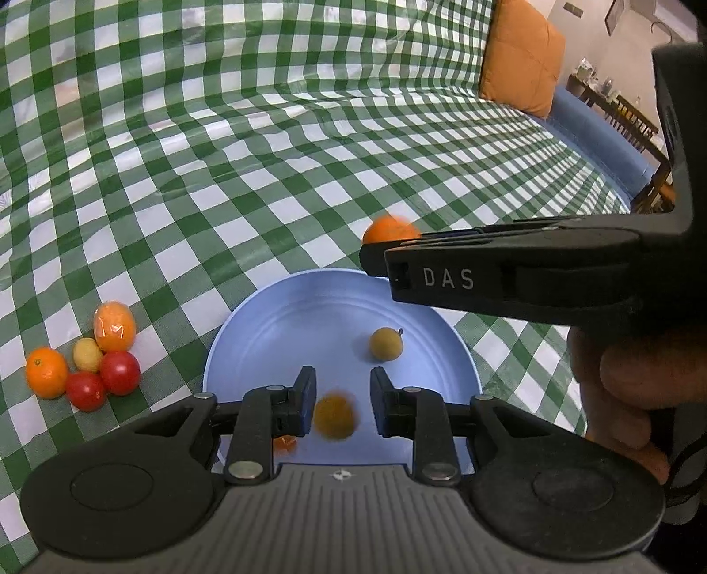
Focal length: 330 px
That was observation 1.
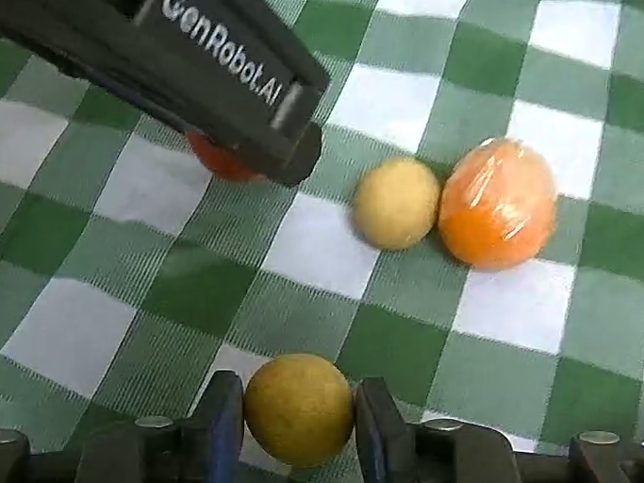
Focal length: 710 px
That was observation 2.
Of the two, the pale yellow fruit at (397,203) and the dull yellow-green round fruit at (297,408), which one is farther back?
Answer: the pale yellow fruit
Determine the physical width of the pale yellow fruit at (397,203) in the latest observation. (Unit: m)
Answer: 0.028 m
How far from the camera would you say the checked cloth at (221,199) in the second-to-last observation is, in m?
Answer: 0.308 m
